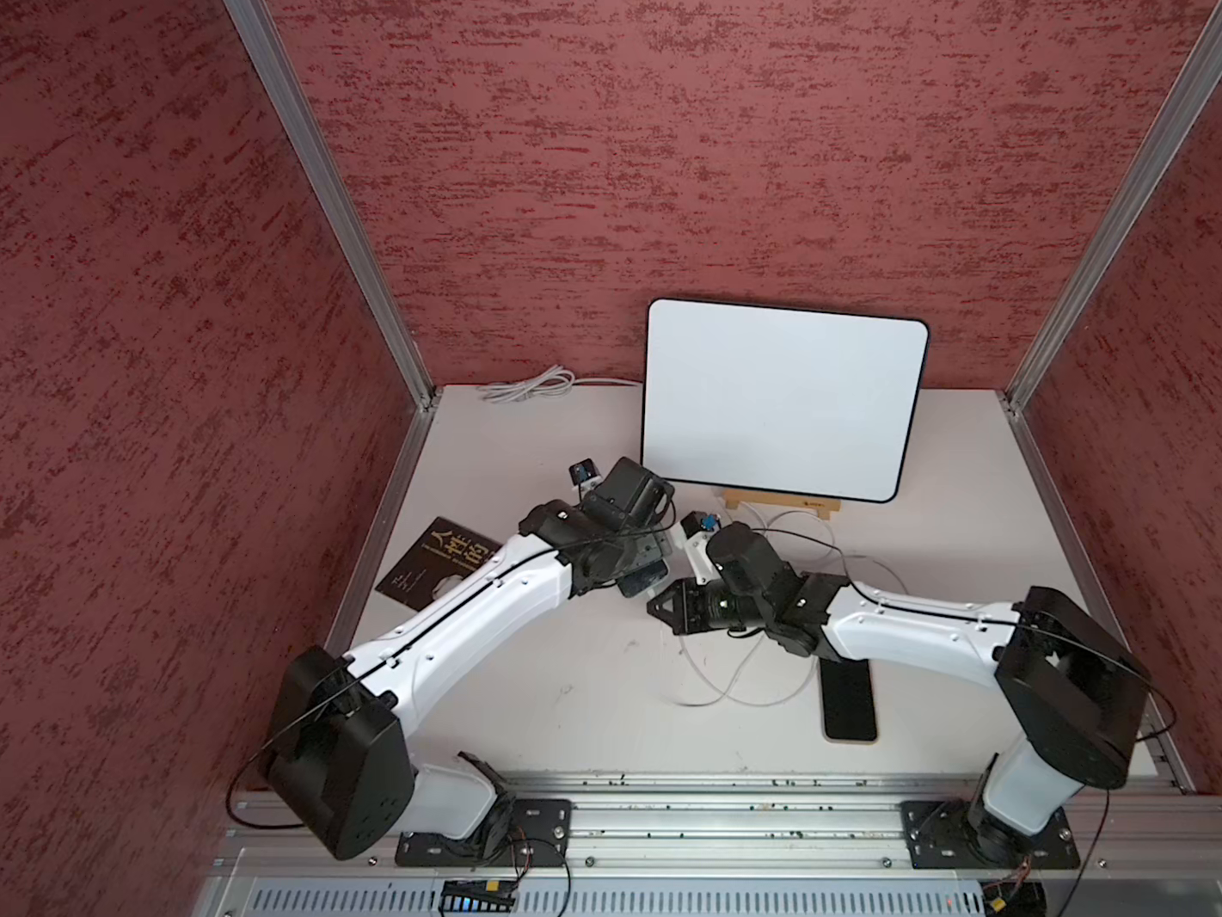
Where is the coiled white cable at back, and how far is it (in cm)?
(496, 392), 119.3 cm
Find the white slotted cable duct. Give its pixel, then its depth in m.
(273, 900), 0.710 m
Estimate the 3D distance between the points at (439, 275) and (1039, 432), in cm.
115.0
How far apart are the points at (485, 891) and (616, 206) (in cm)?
93.0
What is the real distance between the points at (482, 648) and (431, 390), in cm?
89.9
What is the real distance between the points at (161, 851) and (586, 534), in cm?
58.3
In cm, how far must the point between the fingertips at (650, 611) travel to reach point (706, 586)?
11.1
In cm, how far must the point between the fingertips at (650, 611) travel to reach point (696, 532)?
13.7
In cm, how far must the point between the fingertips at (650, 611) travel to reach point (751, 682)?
18.7
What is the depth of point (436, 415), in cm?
120.3
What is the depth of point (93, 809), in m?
0.582
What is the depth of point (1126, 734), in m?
0.455
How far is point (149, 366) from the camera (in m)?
0.638
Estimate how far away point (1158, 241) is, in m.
0.915
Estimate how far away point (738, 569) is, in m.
0.662
